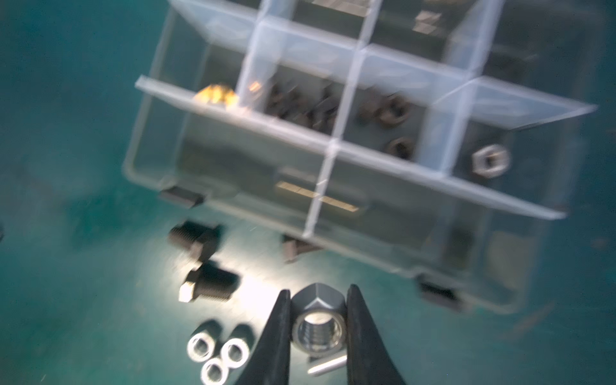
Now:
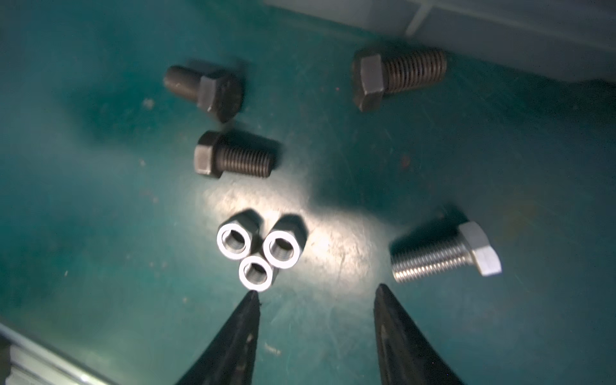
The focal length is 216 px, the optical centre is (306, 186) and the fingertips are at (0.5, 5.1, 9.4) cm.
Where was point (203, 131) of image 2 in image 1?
[189, 269]
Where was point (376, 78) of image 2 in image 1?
[292, 253]
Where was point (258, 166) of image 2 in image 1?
[223, 293]
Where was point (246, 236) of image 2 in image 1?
[210, 343]
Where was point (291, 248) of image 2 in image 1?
[241, 351]
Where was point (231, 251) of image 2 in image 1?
[198, 356]
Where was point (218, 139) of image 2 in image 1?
[199, 275]
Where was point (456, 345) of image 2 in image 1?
out of view
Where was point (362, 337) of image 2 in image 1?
out of view
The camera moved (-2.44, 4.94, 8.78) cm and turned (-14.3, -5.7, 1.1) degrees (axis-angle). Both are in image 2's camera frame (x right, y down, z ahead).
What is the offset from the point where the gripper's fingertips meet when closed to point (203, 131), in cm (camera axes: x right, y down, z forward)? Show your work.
Match in image 1: (189, 269)
Lens distortion: small, but non-square pixels can throw off triangulation
Depth by eye ≈ 13.8 cm
Right of the camera ≈ -6.5 cm
Down from the camera ≈ -3.3 cm
Offset = (right, down, depth) - fingertips = (-6.5, -3.3, 13.8) - (0.5, 5.1, 9.4) = (-7.0, -8.4, 4.4) cm
Between the fingers? no
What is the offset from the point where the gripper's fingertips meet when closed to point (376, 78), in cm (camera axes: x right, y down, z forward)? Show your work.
Match in image 1: (292, 253)
Lens distortion: small, but non-square pixels can throw off triangulation
Depth by eye ≈ 9.5 cm
Right of the camera ≈ 3.1 cm
Down from the camera ≈ -4.4 cm
Offset = (right, down, depth) - fingertips = (3.1, -4.4, 9.5) - (0.5, 5.1, 9.4) = (2.6, -9.5, 0.1) cm
Between the fingers? no
